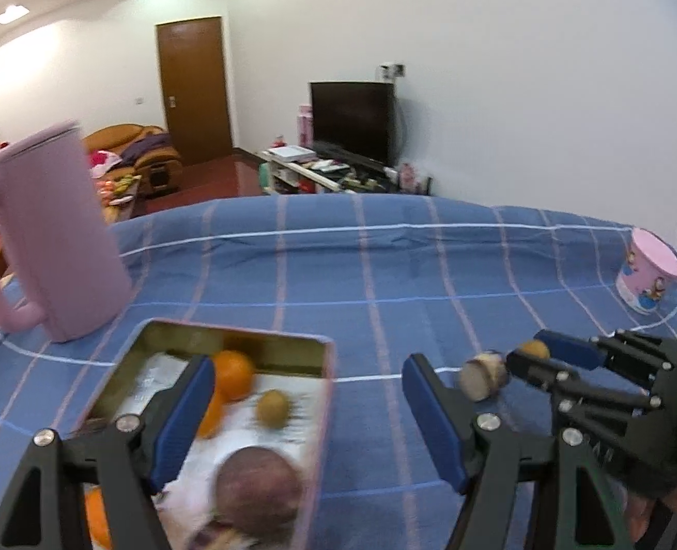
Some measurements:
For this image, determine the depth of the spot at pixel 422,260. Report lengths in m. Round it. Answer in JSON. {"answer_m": 0.34}
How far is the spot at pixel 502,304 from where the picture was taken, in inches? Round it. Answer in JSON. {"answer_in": 12}
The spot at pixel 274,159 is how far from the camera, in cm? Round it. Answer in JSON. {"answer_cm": 212}
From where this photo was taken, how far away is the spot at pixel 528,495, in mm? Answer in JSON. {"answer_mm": 144}
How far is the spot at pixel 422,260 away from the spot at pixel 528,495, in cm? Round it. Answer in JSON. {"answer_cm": 26}
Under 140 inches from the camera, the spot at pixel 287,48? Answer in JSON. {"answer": true}
